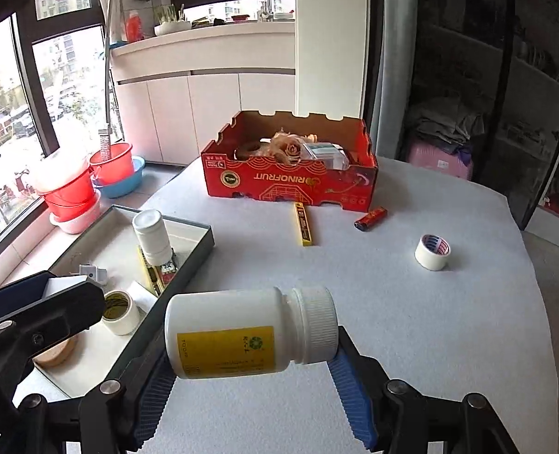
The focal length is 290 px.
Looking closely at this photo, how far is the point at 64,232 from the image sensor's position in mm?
1258

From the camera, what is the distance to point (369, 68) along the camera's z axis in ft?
2.942

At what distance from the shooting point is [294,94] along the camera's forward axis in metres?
1.160

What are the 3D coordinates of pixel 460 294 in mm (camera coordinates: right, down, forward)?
(263, 88, 342)

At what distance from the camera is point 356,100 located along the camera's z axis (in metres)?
0.982

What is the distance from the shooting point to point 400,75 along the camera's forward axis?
795mm

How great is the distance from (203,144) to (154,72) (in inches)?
20.05

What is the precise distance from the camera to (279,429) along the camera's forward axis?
0.712 ft

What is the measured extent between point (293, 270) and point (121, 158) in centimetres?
143.1

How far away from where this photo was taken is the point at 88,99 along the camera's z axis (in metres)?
1.392

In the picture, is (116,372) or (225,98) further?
(225,98)

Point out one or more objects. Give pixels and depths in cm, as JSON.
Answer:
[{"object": "white bottle", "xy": [247, 332], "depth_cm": 9.0}]

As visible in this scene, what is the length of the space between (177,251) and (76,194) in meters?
1.164

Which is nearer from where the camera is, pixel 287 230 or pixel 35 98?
pixel 287 230

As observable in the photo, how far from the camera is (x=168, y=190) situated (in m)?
0.530

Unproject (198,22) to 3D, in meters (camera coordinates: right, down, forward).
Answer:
(-0.492, -1.393, 1.491)

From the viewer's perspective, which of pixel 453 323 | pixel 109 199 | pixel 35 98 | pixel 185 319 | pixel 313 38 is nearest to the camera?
pixel 185 319

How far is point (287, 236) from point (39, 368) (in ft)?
1.303
